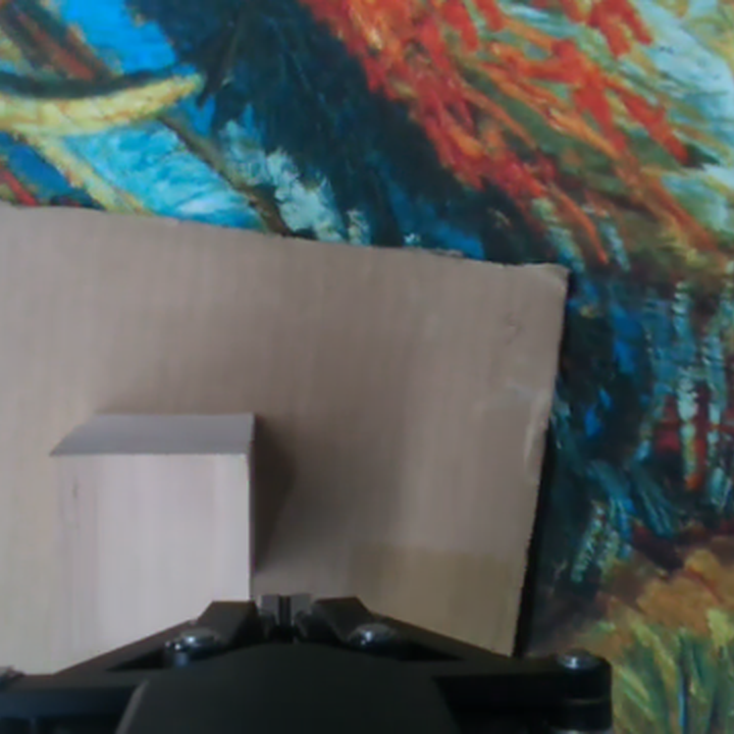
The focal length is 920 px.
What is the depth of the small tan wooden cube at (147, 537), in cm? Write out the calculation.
Actual span ≈ 5.6 cm
Endpoints: (60, 537), (249, 537)
Apparent span = 249 − 60 = 189 px
Distance = focal length × actual span ÷ apparent span = 920 × 5.6 ÷ 189 = 27.3 cm
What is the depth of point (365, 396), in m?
0.33
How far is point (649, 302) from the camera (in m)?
0.33
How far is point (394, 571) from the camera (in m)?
0.34
